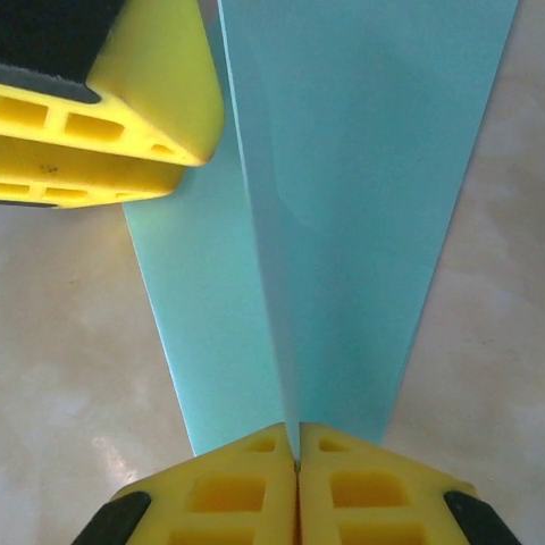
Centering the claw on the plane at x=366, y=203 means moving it 0.017 m to the right and 0.039 m up.
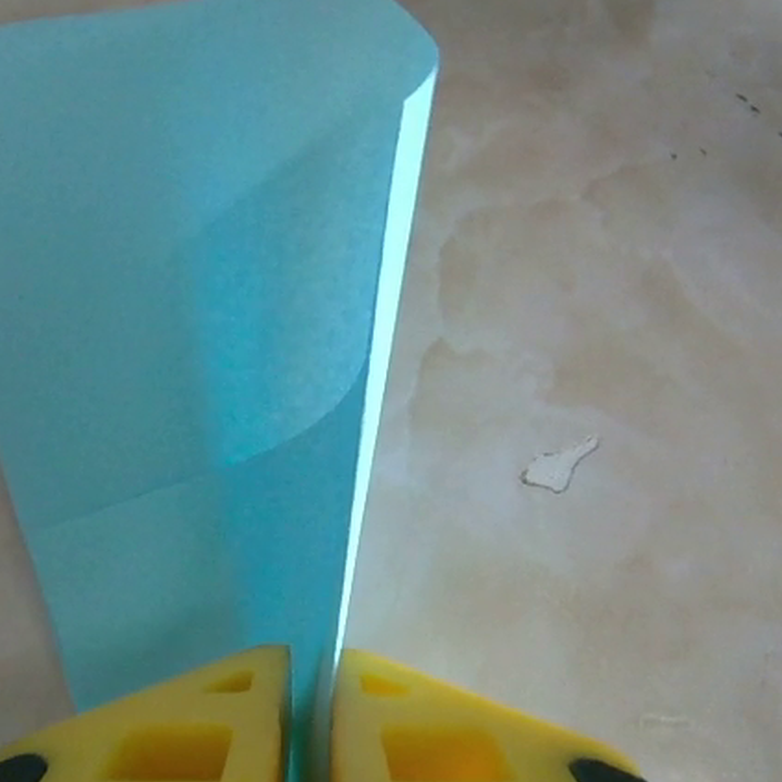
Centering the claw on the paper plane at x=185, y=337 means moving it 0.021 m to the left and 0.029 m up.
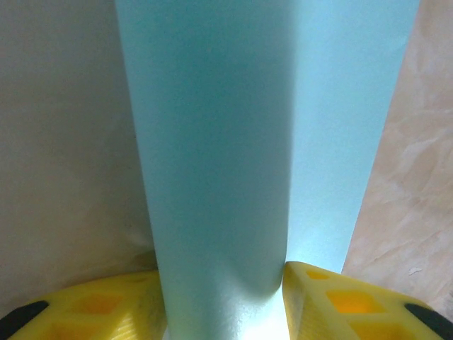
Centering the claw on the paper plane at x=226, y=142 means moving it 0.000 m to the right and 0.051 m up.
